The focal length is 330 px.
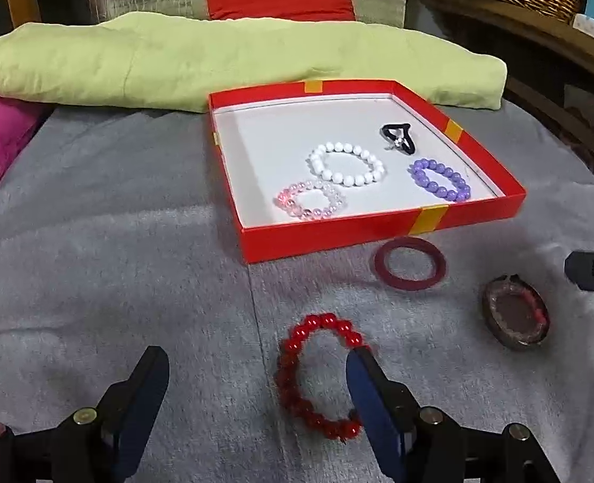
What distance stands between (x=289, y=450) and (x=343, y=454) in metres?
0.028

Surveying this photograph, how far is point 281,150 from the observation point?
314mm

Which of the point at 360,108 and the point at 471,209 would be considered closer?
the point at 471,209

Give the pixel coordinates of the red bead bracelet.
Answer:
(319, 376)

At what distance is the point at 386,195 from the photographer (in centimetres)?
26.9

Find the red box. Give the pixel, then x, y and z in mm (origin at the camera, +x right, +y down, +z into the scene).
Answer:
(362, 235), at (46, -4, 225)

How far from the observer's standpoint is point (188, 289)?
0.655 ft

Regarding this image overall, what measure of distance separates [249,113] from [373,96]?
0.604 ft

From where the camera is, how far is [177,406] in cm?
14.6

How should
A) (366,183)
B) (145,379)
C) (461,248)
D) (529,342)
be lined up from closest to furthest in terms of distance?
(145,379)
(529,342)
(461,248)
(366,183)

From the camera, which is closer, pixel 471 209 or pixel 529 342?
pixel 529 342

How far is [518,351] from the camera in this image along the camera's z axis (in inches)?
6.86

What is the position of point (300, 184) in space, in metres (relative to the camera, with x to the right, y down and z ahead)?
(0.003, -0.047, 0.264)

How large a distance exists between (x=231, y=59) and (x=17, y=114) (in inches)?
12.99

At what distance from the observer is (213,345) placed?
0.173m

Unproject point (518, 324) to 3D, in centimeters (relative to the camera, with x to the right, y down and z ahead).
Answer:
(16.1, 5.4, 18.7)

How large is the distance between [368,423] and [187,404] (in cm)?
10.4

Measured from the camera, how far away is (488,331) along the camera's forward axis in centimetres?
18.4

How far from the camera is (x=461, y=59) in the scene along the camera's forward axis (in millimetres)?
456
